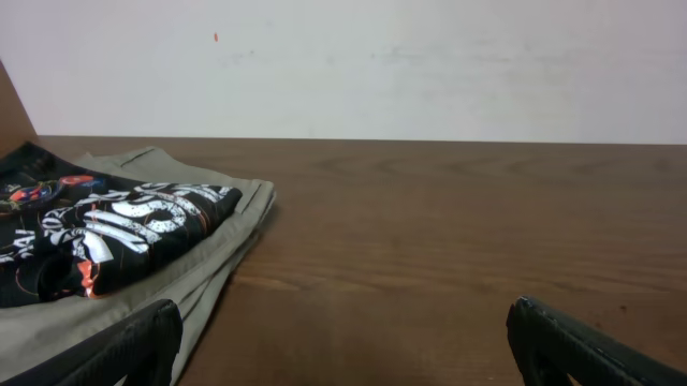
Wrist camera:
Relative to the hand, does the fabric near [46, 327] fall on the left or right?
left
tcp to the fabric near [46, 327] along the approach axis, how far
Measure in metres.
0.083
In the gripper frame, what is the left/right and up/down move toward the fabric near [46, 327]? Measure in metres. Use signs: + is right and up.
-0.184, -0.096
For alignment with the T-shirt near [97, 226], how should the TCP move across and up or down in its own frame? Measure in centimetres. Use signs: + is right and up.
-16.7, -5.0
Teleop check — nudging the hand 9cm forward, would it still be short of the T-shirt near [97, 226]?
yes
